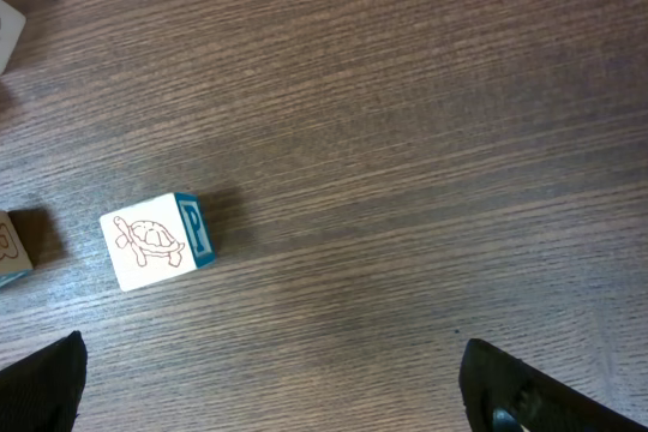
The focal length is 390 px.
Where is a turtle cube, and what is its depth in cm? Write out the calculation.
Pixel: (155, 229)
Endpoints: (145, 200), (170, 277)
Size in the image = √((170 - 145)² + (277 - 200)²) = 81 px
Real size ≈ 2.9 cm
Distance = focal length × real size / size in the image = 390 × 2.9 / 81 = 14.0 cm
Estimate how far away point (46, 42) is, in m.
0.18
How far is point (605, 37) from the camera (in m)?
0.16
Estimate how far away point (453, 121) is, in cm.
16.1
